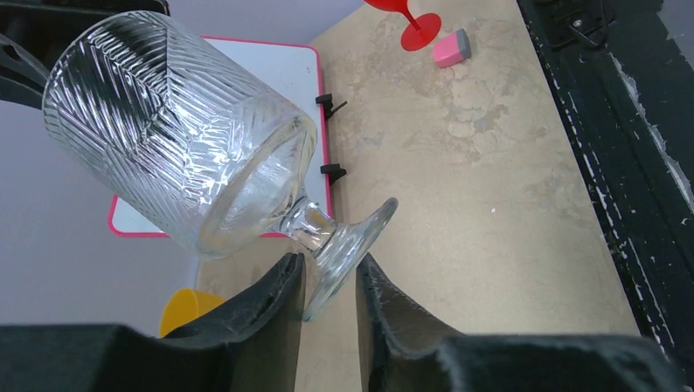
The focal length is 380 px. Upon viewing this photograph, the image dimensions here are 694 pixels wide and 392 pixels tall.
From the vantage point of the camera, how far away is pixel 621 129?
38.1 centimetres

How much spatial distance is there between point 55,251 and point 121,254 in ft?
0.34

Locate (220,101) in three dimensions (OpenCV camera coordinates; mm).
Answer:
(-41, -31, 122)

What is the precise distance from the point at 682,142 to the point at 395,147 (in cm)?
33.1

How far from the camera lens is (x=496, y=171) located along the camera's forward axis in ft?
1.50

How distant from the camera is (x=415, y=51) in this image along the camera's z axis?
626 mm

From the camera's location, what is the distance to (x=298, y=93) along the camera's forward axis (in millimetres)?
678

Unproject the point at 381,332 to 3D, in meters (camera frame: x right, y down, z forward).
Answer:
(0.007, 0.027, 0.074)

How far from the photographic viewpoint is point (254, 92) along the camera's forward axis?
0.13 metres

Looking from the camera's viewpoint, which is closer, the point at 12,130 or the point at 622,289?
the point at 622,289

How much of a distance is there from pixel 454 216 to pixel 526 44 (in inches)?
9.93

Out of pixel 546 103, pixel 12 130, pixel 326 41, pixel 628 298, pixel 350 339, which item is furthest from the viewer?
pixel 326 41

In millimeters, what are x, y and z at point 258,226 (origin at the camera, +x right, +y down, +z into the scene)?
(-31, 11, 130)

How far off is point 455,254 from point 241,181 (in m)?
0.38

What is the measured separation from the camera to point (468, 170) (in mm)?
480

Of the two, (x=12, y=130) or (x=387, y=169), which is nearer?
(x=387, y=169)

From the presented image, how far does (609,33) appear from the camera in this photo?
42.3 centimetres

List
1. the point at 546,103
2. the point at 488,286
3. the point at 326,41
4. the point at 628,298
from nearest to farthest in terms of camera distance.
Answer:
the point at 628,298 → the point at 488,286 → the point at 546,103 → the point at 326,41

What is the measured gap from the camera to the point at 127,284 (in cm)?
68.4

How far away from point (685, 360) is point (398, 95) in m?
0.47

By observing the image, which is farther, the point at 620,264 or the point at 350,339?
the point at 350,339

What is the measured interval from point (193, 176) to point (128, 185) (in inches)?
1.08

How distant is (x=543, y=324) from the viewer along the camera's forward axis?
1.197 ft
